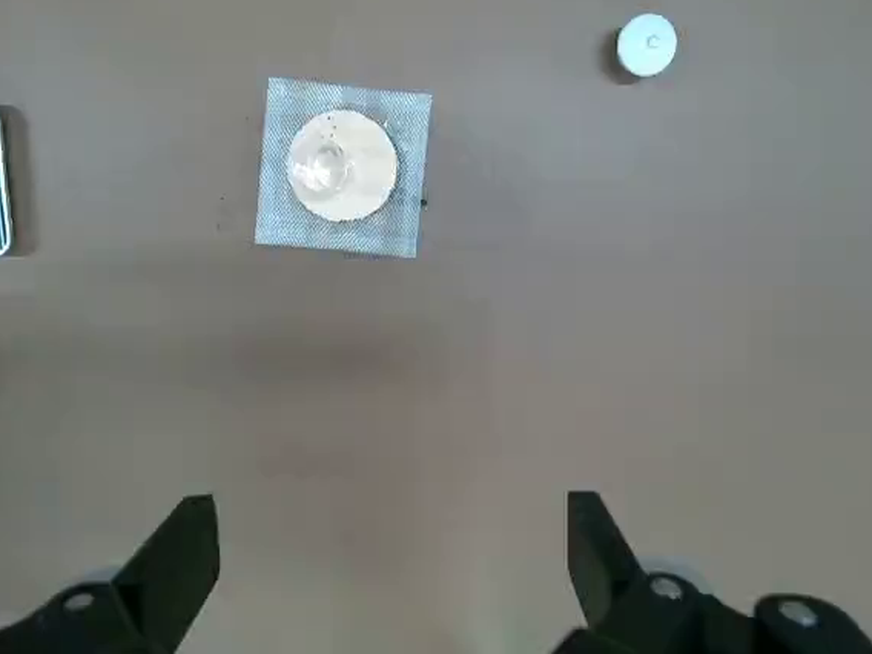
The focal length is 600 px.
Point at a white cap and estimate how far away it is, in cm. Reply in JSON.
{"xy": [648, 39], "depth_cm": 51.7}
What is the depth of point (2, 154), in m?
0.564
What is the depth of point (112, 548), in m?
0.655
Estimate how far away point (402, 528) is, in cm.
64.3
